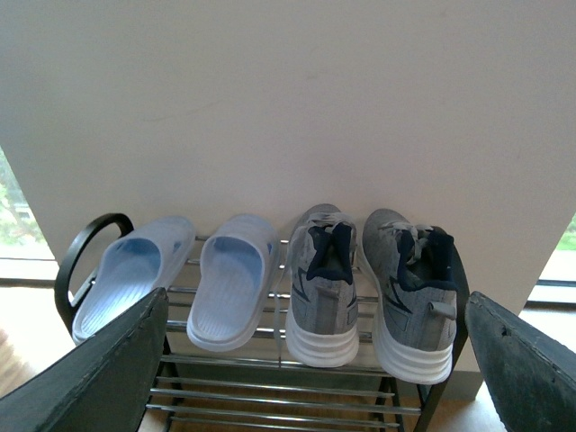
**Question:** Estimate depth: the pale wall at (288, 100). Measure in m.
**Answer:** about 0.492m

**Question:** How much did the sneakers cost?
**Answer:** I can't tell the price of the sneakers from a photo.

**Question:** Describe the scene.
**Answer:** A low rack with dark side frames stands against a pale wall, holding a pair of light slip-on shoes on the left and a pair of grey sneakers on the right. Windows or glass panes are partly visible on both sides, and the floor is brown. The dark fingers of a gripper reach in from the lower left and right edges.

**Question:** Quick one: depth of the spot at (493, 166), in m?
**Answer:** about 0.522m

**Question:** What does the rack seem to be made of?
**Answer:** It seems to be made of metal, with dark side frames and shiny bars.

